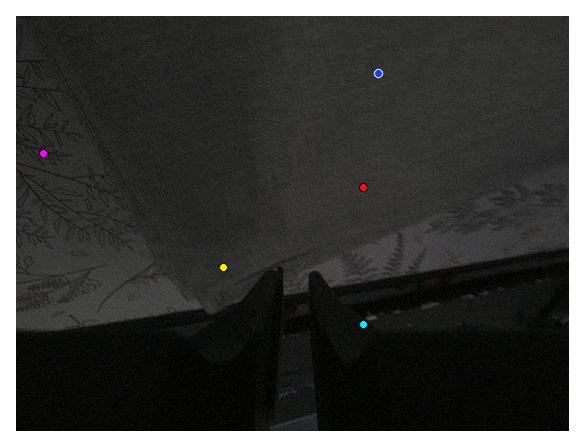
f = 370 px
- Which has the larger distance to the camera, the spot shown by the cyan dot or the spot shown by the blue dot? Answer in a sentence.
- Comparing how far the spot shown by the cyan dot and the spot shown by the blue dot are from the camera, the farther is the spot shown by the blue dot.
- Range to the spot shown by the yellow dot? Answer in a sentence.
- From the lens, the spot shown by the yellow dot is about 17.7 cm away.
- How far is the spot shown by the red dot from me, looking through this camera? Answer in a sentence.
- From the viewpoint of this photo, the spot shown by the red dot is 17.4 cm away.
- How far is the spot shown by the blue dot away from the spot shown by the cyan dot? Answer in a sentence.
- The spot shown by the blue dot and the spot shown by the cyan dot sit about 9.6 cm from each other.
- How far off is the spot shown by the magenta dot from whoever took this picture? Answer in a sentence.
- The camera depth at the spot shown by the magenta dot is 12.0 cm.
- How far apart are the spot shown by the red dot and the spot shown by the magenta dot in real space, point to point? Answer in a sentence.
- From the spot shown by the red dot to the spot shown by the magenta dot it is 12.6 cm.
